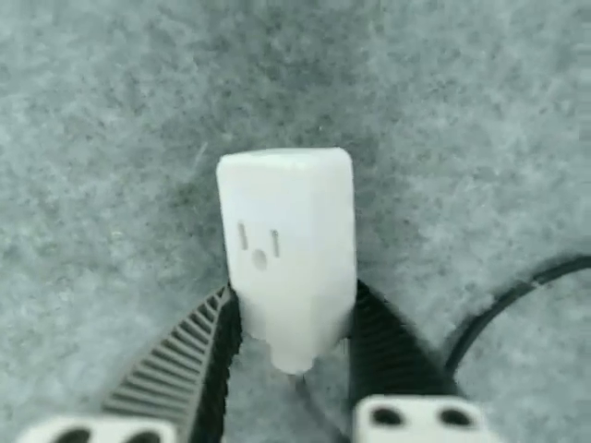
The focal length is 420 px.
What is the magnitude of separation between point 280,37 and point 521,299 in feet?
0.337

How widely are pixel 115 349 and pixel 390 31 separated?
0.378 feet

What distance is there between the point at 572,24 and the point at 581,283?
75 mm

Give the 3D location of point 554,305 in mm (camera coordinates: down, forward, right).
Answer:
(25, 127, 79)

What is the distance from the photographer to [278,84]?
4.36 inches

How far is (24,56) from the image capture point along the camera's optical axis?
104 mm

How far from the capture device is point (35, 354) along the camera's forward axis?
0.383 ft

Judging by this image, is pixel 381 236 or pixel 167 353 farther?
pixel 381 236

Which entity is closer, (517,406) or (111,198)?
(111,198)

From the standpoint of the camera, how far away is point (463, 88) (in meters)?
0.115

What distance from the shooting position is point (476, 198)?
0.120m

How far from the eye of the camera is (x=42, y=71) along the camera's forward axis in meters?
0.105

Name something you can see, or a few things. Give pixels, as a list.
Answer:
- white outlet socket [287,240]

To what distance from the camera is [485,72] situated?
115 mm

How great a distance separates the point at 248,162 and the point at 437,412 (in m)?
0.060

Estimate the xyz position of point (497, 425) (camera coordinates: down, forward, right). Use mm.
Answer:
(64, 132, 65)

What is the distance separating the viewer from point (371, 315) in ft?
0.342

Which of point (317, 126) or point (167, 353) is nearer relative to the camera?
point (167, 353)
